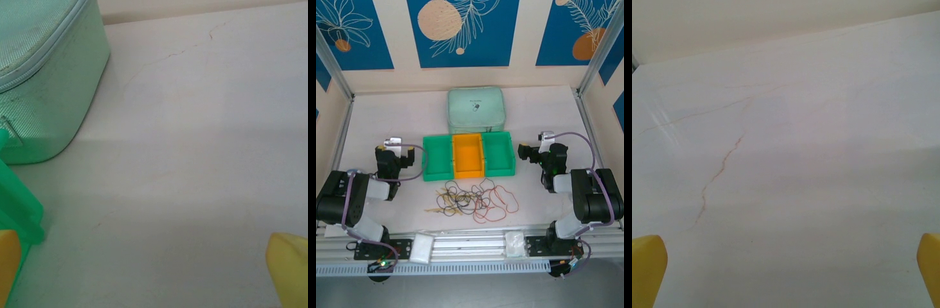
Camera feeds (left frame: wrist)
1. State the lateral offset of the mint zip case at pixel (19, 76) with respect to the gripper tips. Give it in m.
0.086 meters left
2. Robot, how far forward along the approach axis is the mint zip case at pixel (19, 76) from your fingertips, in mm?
110 millimeters
